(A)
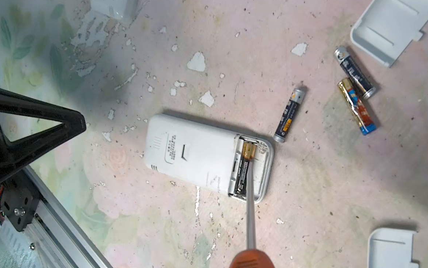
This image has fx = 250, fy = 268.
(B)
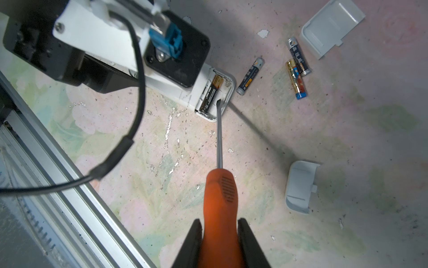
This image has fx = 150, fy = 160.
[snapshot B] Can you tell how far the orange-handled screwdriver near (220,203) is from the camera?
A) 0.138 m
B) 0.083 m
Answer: B) 0.083 m
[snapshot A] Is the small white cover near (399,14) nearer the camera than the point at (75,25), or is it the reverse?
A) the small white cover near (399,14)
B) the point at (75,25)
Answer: A) the small white cover near (399,14)
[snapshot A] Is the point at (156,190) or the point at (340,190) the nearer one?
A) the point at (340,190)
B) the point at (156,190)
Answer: A) the point at (340,190)
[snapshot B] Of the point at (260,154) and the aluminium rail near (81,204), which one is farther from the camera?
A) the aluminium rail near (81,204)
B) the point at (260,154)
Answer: A) the aluminium rail near (81,204)
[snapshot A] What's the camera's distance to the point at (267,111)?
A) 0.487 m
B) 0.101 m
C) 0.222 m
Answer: C) 0.222 m
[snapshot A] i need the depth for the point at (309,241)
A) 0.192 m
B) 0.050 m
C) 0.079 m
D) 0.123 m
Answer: A) 0.192 m
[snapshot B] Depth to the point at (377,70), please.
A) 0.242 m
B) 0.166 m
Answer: B) 0.166 m
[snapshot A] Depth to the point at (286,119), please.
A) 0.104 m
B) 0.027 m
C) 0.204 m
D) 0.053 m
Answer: C) 0.204 m
